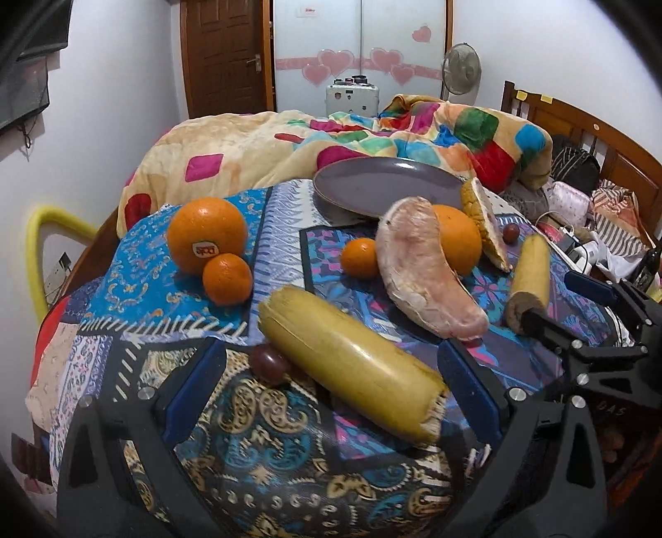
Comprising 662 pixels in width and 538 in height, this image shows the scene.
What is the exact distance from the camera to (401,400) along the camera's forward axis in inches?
3.58

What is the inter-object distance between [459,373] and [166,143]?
0.79 m

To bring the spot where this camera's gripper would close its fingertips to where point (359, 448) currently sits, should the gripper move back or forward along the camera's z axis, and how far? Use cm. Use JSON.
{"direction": "back", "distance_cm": 3.5}

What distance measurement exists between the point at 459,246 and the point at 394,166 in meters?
0.22

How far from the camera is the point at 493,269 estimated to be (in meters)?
0.19

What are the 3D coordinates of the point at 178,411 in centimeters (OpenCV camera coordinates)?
(-4.9, 4.6, 6.0)

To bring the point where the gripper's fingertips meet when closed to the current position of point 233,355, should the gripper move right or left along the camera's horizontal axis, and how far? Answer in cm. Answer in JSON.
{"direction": "left", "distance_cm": 5.8}

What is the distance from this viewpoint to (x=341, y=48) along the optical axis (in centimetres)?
142.6

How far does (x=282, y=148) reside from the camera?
526 millimetres

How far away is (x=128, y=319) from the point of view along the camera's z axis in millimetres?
154

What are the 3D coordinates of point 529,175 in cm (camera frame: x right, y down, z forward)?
(60.4, -27.8, 56.4)

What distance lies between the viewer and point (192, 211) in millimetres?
162

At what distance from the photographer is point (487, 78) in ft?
3.89

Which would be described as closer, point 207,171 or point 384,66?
point 207,171

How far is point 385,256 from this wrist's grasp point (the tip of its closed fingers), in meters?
0.06

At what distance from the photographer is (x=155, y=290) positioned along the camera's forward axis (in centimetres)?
17.8

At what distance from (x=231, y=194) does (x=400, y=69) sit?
1.98 metres

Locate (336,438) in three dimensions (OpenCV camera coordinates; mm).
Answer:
(2, 81, 100)

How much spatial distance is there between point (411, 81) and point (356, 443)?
2.32m

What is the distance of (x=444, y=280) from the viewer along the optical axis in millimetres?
145

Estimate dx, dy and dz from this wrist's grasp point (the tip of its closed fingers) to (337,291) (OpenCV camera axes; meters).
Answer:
(0.004, -0.018, 0.048)

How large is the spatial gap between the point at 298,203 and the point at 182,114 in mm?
2714

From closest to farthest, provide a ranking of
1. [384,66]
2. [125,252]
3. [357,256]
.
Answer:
[357,256]
[125,252]
[384,66]

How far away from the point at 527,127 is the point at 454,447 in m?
0.75

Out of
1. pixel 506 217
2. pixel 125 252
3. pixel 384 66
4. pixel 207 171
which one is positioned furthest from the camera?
pixel 384 66

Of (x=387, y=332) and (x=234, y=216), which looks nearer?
(x=387, y=332)

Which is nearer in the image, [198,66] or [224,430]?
[224,430]
